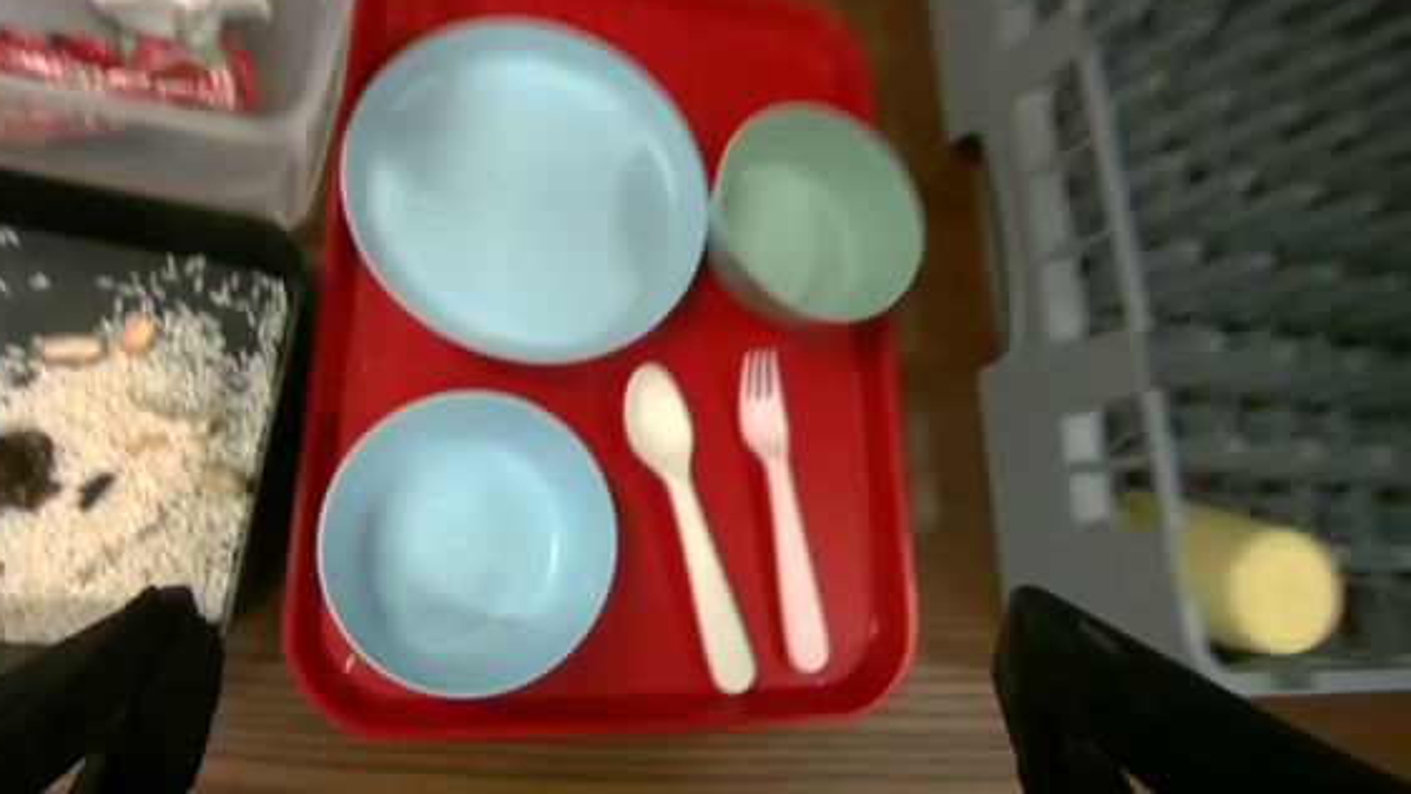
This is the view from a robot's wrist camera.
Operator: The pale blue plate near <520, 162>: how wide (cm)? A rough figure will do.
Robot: 18 cm
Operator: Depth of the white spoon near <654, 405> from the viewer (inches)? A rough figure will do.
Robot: 16 in
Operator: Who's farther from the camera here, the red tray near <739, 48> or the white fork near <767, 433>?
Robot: the red tray
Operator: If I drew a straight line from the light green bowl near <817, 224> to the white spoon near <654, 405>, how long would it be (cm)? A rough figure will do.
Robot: 15 cm
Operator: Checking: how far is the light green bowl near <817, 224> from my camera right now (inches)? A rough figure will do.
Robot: 18 in
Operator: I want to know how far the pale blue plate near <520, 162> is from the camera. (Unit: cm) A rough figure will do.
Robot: 43 cm
